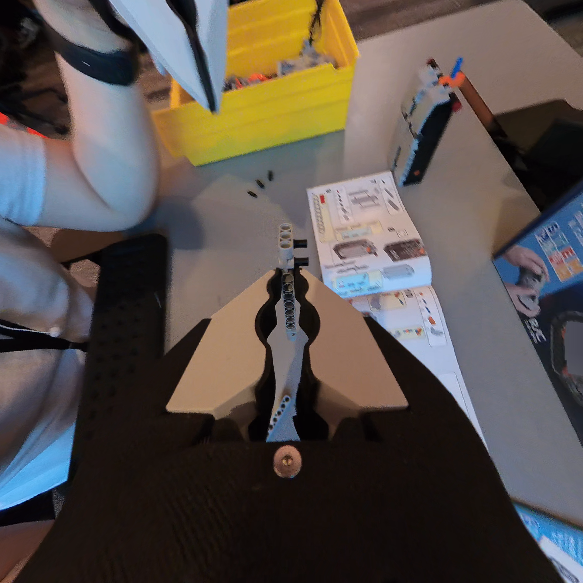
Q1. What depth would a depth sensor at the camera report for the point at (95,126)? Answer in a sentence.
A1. Measured from the camera, the point at (95,126) is 26.1 centimeters away.

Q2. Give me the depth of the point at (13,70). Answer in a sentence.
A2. The estimated depth of the point at (13,70) from the camera is 186.7 centimeters.

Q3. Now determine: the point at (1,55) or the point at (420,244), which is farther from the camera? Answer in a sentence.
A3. Between the point at (1,55) and the point at (420,244), the greater distance from the camera belongs to the point at (1,55).

